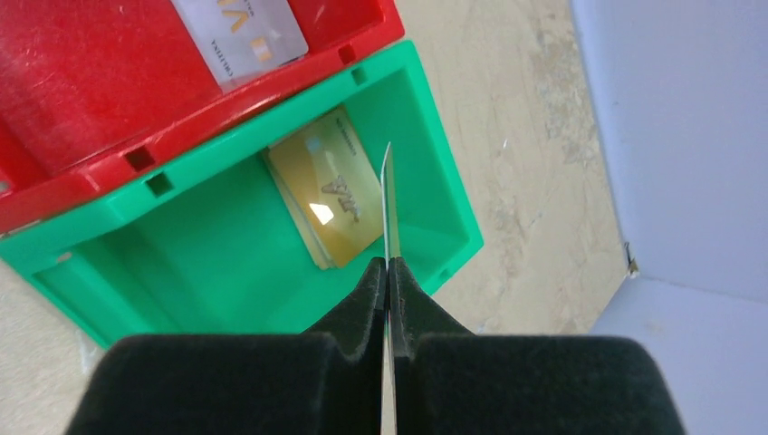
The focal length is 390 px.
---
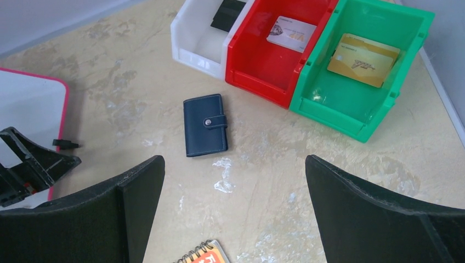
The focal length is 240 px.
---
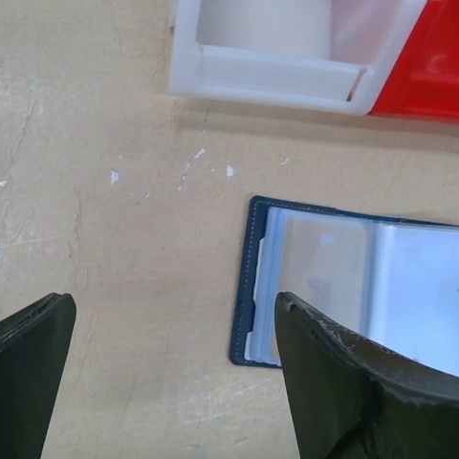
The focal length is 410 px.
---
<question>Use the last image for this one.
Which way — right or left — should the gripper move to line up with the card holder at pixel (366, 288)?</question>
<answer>right</answer>
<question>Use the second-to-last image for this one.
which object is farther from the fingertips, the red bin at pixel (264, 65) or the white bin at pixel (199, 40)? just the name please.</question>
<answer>the white bin</answer>
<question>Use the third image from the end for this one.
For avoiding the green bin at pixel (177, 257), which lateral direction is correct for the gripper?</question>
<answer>right</answer>
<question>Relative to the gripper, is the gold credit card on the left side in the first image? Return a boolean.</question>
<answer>true</answer>
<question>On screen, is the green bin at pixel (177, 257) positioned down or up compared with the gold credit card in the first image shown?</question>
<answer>down</answer>
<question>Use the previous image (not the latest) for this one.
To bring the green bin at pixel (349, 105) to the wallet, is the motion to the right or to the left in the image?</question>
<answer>left</answer>
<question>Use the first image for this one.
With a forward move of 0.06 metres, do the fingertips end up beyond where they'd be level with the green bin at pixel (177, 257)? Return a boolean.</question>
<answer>true</answer>
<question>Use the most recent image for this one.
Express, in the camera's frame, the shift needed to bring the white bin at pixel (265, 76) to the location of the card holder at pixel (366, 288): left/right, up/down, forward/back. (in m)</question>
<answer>right by 0.070 metres, down by 0.120 metres, forward by 0.034 metres</answer>
